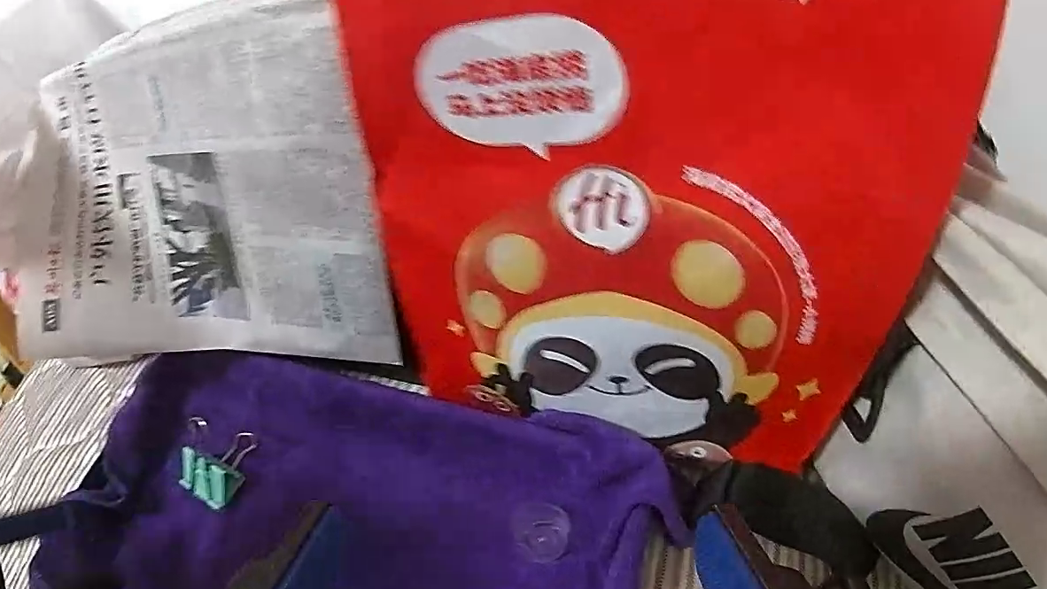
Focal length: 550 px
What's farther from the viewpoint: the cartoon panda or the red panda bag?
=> The cartoon panda.
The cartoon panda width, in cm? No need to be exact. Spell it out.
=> Fifteen centimetres.
